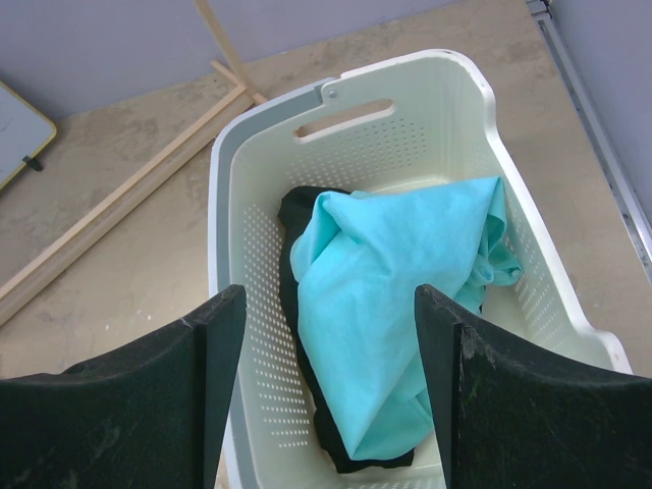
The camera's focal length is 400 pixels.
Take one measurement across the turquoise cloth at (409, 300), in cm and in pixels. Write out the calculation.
Real size ≈ 23.9 cm
Edges: (400, 194), (421, 440)
Size in pixels = sqrt((421 - 400)^2 + (440 - 194)^2) = 247 px
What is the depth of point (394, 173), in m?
0.517
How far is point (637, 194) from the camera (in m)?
0.482
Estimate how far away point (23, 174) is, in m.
0.781
